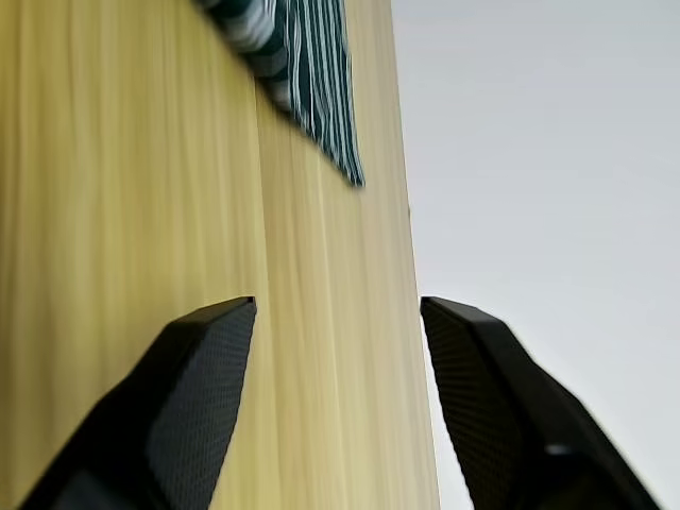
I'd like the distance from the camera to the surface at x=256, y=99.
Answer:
From the viewpoint of this photo, the surface at x=256, y=99 is 179 millimeters away.
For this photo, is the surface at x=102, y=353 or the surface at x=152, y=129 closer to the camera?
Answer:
Of the two, the surface at x=102, y=353 and the surface at x=152, y=129, the one nearest the camera is the surface at x=102, y=353.
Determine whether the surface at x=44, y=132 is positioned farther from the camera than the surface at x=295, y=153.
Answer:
No.
